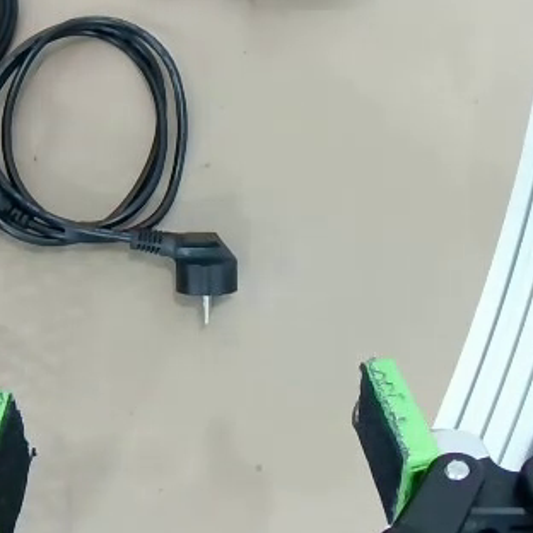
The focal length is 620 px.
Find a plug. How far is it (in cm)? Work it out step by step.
Location: (204, 260)
Edge pixels: (174, 275), (217, 234)
Size in pixels = sqrt((217 - 174)**2 + (275 - 234)**2) = 59 px
Actual size ~ 3.7 cm
Depth = focal length * actual size / size in pixels = 620 * 3.7 / 59 = 38.9 cm
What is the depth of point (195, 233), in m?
0.378
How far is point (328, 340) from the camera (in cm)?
37.8
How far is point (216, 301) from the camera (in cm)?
38.6
